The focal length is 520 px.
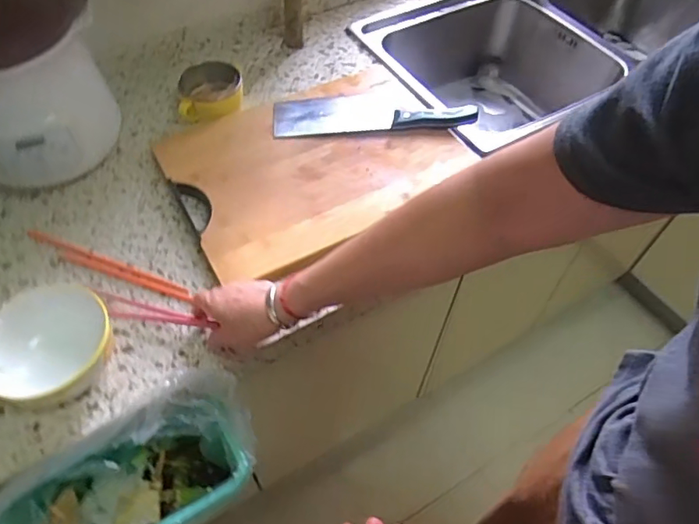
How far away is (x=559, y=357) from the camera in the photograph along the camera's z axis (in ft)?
4.465

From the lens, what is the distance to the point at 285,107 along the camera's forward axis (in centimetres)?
79.6

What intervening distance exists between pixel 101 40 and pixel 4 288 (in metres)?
0.440

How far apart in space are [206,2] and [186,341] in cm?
60.5

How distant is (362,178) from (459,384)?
0.763 meters

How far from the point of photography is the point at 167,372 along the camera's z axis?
56.0cm

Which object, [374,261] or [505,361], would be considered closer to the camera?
[374,261]

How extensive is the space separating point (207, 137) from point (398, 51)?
19.05 inches

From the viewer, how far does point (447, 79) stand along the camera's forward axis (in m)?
1.143

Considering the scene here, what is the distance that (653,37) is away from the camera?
1246 mm

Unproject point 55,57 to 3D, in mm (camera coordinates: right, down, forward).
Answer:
(-343, -239, 594)

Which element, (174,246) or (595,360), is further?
(595,360)

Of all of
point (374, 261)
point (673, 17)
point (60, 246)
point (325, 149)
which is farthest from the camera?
point (673, 17)

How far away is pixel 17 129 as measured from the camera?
23.64 inches

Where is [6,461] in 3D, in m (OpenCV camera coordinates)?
(-0.340, 0.198, 0.503)

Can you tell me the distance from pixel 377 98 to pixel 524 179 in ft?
1.721

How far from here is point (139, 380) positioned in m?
0.554

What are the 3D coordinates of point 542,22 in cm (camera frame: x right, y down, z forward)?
(38.0, -47.2, 103.3)

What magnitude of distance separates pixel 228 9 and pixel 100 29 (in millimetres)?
217

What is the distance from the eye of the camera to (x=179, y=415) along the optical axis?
552 millimetres

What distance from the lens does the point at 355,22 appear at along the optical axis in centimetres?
95.3

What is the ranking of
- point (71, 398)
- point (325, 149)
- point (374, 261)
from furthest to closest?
point (325, 149) > point (71, 398) > point (374, 261)

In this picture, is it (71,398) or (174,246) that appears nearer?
(71,398)
